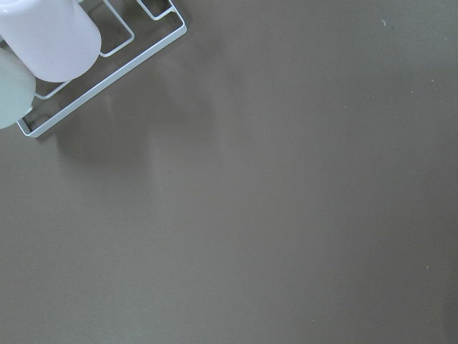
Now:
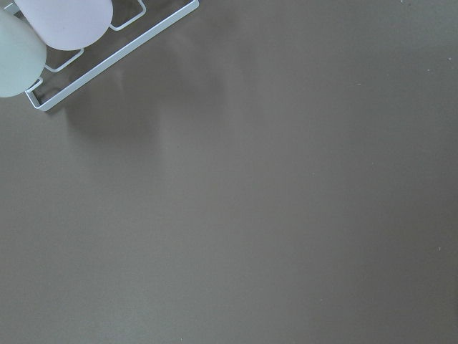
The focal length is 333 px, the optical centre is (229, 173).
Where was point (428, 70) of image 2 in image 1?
[412, 92]
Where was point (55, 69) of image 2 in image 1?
[44, 97]
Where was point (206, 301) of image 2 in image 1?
[200, 324]
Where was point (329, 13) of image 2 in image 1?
[315, 37]
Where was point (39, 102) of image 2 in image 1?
[29, 129]
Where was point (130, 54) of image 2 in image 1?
[120, 79]
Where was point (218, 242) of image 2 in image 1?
[211, 265]
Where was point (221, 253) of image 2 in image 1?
[214, 276]
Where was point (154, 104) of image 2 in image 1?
[144, 129]
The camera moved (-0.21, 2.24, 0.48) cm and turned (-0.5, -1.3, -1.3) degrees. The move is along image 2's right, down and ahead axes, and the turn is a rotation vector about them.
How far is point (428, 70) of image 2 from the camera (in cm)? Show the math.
Match in image 1: (412, 92)
Lens distortion: small
Corrected for the turn = (412, 92) rotated by (0.5, 1.3, 1.3) degrees = (424, 92)
Parallax in y = 92 − 70 = 22 px
Pixels from centre = 92 − 173 = -81 px
Depth = (focal length × move down − pixels from centre × move ahead) / parallax = (333 × 2.24 − (-81) × 0.48) / 22 = (745.92 − (-38.88)) / 22 = 784.8 / 22 = 35.7 cm
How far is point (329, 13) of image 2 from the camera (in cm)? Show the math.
Match in image 1: (315, 37)
Lens distortion: small
Corrected for the turn = (315, 37) rotated by (0.5, 1.3, 1.3) degrees = (327, 35)
Parallax in y = 35 − 13 = 22 px
Pixels from centre = 35 − 173 = -138 px
Depth = (focal length × move down − pixels from centre × move ahead) / parallax = (333 × 2.24 − (-138) × 0.48) / 22 = (745.92 − (-66.24)) / 22 = 812.16 / 22 = 36.9 cm
